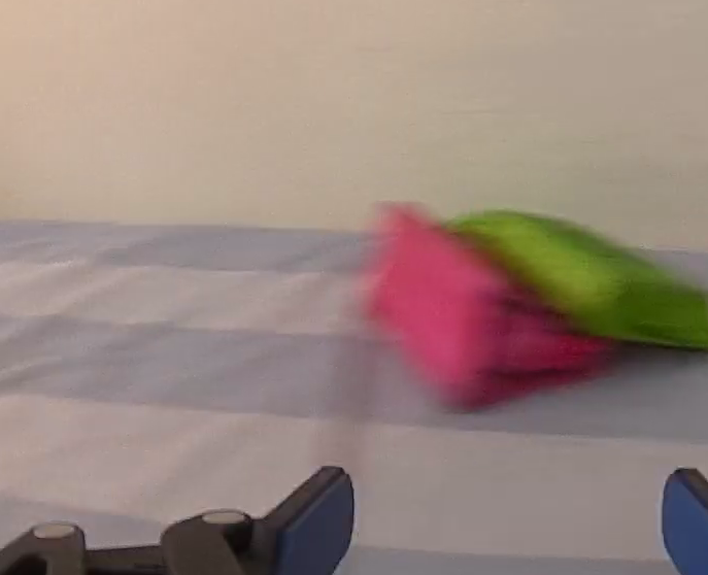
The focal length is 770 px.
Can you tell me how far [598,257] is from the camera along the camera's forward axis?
0.304m

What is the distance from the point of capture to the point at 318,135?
1.355 ft

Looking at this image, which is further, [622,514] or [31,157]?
[31,157]

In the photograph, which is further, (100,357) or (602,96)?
(602,96)

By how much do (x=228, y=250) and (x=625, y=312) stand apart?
0.222 m

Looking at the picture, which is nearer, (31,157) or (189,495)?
(189,495)

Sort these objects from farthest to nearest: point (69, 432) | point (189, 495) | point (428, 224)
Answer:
point (428, 224) > point (69, 432) > point (189, 495)

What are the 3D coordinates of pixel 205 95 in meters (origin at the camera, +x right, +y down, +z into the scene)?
(-0.084, -0.105, 0.413)

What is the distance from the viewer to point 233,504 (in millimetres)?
244

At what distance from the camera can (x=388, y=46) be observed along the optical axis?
0.383 metres

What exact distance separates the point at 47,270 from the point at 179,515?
0.216 m

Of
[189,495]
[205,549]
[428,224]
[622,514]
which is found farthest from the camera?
[428,224]

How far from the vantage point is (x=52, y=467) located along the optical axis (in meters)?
0.262

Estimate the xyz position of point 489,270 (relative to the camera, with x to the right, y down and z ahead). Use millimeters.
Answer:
(48, -6, 275)

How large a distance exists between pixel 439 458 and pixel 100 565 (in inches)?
7.05

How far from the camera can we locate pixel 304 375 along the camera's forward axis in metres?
0.306

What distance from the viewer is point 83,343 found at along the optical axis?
336mm

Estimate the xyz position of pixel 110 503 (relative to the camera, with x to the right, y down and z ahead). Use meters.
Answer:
(-0.084, 0.071, 0.245)

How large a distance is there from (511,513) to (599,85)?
23.8cm

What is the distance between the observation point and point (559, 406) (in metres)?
0.277

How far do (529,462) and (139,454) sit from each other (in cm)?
13.8

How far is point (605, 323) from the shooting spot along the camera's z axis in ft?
0.905

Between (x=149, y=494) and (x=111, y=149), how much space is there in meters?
0.253
